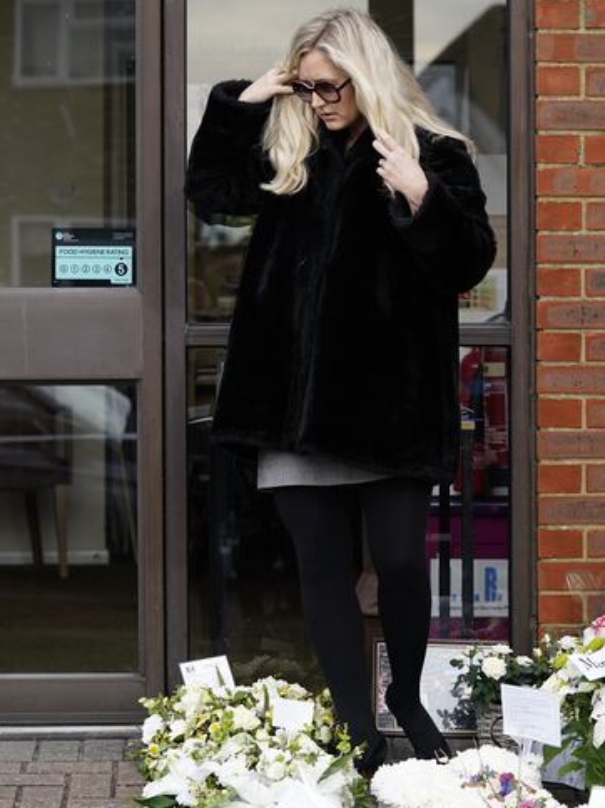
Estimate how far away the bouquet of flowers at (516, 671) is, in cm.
962.5
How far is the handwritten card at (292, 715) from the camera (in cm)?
892.2
